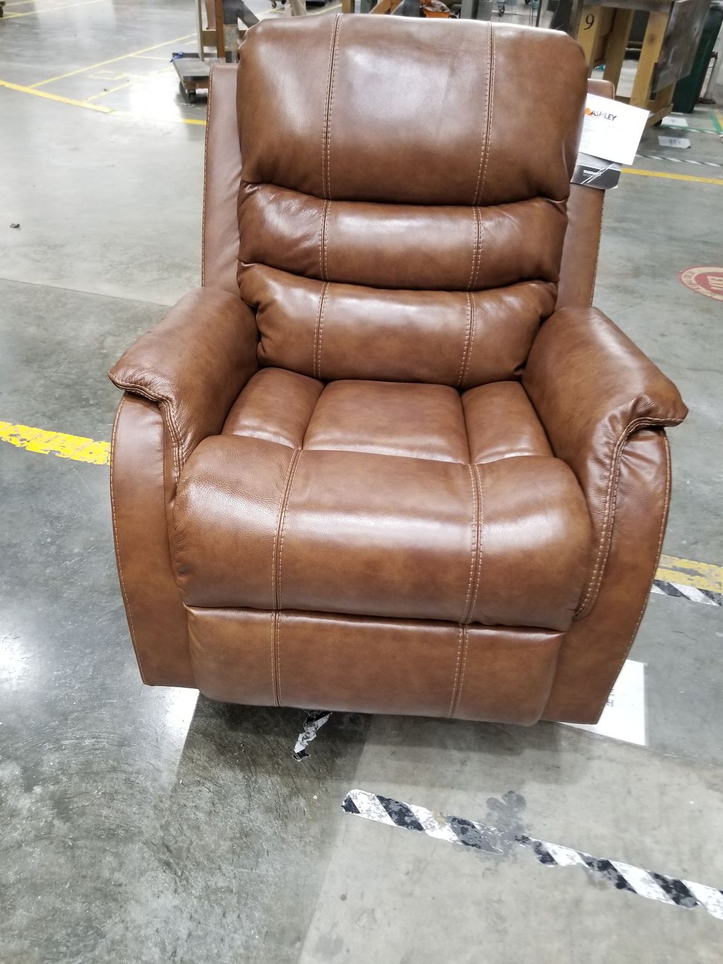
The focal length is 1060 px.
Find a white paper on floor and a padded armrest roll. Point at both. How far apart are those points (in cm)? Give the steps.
White paper on floor: pixel (623, 707), depth ≈ 168.4 cm
Padded armrest roll: pixel (595, 409), depth ≈ 147.3 cm
Gap across the image ≈ 46.9 cm
Depth gap = 168.4 − 147.3 = 21.1 cm
Straight-line distance = √(gap across the image² + depth gap²) = √(46.9² + 21.1²) = 51.4 cm
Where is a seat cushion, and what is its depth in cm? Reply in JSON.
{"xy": [383, 505], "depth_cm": 141.6}
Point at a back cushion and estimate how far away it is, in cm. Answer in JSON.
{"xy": [403, 193], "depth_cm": 178.7}
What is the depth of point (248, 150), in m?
1.783
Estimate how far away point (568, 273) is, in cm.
184.4
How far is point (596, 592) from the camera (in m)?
1.440
